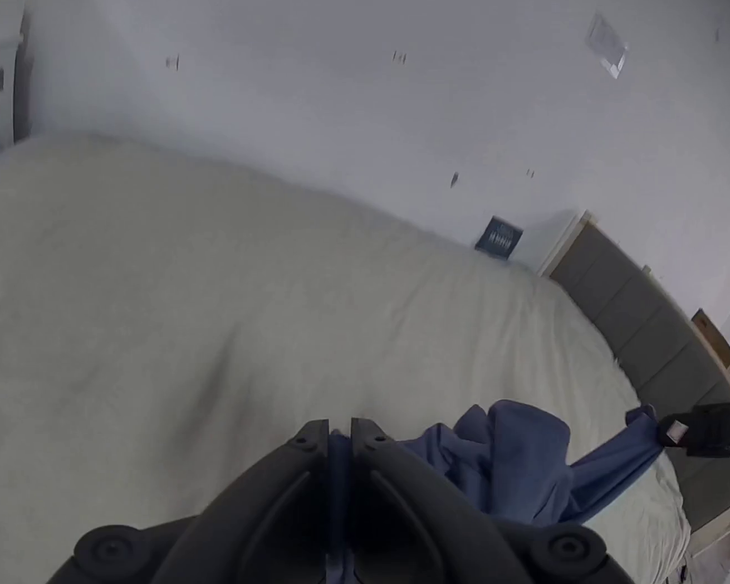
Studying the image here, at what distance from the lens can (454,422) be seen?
441 mm

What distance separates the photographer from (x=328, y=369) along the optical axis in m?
0.423

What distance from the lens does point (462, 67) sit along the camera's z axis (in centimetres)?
78.4

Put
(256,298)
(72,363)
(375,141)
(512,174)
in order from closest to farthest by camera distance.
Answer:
(72,363) → (256,298) → (375,141) → (512,174)

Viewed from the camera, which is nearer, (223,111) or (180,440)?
(180,440)

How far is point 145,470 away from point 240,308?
262mm

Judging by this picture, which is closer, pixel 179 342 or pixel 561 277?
pixel 179 342

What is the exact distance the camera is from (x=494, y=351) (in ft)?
2.048

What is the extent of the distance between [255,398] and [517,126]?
1.108 metres

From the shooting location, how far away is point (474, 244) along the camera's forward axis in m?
1.200

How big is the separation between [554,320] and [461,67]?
81.9cm

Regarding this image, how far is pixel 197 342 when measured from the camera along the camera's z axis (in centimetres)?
36.1

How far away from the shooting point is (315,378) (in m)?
0.405

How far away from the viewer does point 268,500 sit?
0.063 metres

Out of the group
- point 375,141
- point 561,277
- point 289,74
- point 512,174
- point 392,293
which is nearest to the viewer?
point 392,293

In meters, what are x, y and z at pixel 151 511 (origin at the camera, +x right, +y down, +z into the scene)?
(-0.193, 0.207, 0.201)

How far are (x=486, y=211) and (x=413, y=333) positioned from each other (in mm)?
764

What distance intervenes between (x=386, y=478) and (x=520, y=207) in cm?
126.0

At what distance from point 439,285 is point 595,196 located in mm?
972

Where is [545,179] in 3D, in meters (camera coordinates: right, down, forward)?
(0.697, -0.427, 1.047)

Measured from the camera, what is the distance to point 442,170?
100.2cm

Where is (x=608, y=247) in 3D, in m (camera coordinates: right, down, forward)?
(0.913, -0.165, 0.955)
